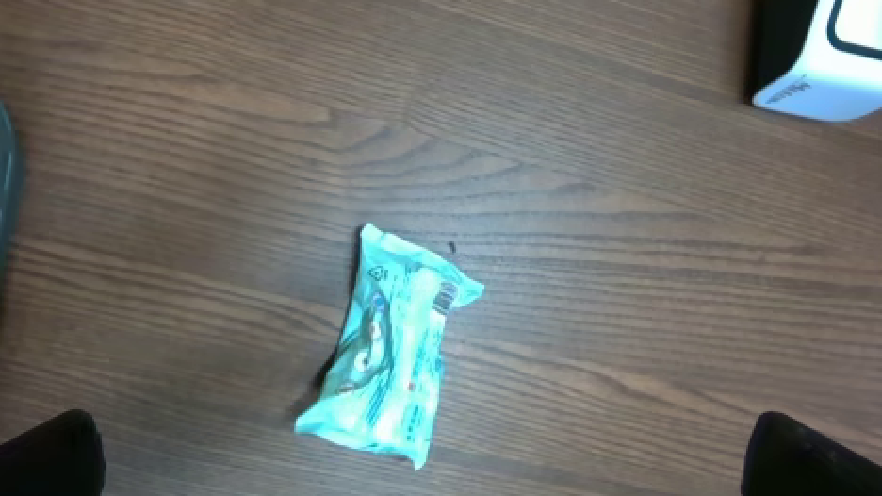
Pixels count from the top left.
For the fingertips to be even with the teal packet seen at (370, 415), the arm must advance 7.7 inches.
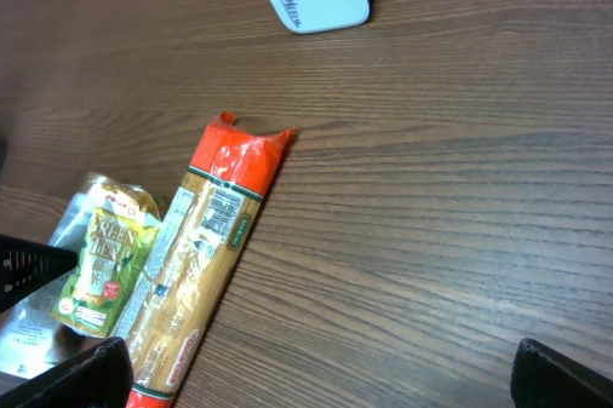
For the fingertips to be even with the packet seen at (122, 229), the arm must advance 9.7 inches.
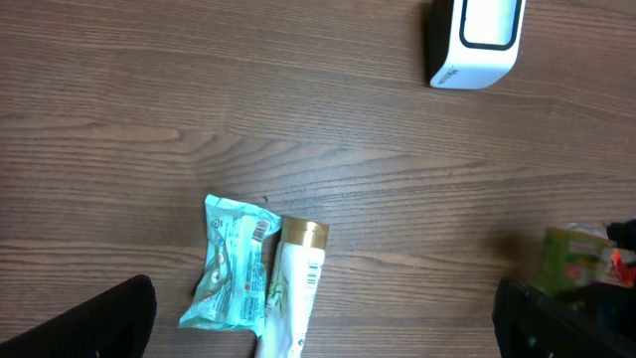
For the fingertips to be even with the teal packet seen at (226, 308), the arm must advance 5.8 inches.
